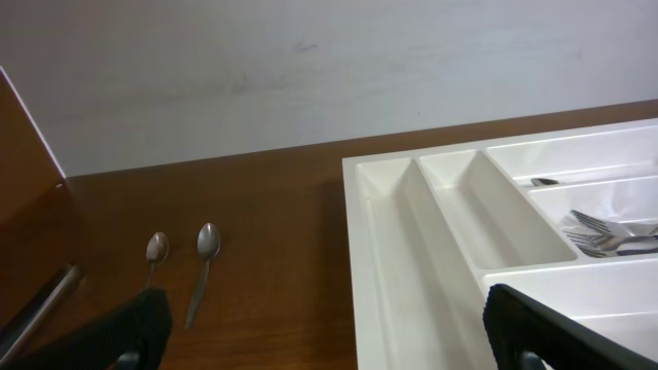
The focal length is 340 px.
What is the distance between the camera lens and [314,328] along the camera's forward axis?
0.284 meters

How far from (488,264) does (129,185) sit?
585 mm

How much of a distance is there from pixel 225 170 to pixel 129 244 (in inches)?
8.05

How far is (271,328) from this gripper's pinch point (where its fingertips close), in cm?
22.1

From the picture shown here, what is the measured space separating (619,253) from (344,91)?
1.430 feet

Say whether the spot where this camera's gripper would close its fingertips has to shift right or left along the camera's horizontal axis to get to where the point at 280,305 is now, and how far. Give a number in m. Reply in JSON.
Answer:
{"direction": "left", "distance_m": 0.046}

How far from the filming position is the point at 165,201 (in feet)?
1.704

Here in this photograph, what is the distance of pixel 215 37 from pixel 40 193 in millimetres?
438

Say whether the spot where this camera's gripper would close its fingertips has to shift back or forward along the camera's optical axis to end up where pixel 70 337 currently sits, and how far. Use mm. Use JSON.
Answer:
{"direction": "back", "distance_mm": 30}

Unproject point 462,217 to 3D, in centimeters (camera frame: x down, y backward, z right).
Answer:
(3.7, -38.7, 15.3)

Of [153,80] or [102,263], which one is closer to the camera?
[102,263]

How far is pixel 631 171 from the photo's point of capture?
411mm

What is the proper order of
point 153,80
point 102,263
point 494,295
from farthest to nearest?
point 153,80, point 102,263, point 494,295

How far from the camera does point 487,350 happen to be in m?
0.240

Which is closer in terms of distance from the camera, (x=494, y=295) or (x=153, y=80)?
(x=494, y=295)

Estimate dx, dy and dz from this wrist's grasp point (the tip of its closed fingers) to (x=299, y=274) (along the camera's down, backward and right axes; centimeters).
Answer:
(5.8, -24.8, -3.0)

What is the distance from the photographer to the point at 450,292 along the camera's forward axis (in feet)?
0.951

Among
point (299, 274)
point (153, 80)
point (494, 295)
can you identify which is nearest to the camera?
point (494, 295)

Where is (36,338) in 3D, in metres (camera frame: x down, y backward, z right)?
(0.146, -0.317, -0.281)

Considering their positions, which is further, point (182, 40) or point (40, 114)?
point (40, 114)

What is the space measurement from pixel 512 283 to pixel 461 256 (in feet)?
0.136

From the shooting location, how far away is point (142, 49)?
0.552m

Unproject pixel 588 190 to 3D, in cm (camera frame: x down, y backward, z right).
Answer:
(0.5, -32.8, 25.6)

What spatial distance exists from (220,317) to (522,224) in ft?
0.992

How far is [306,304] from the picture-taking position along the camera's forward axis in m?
0.309

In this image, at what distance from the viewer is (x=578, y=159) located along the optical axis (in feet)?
1.376

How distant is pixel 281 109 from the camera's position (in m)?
0.601
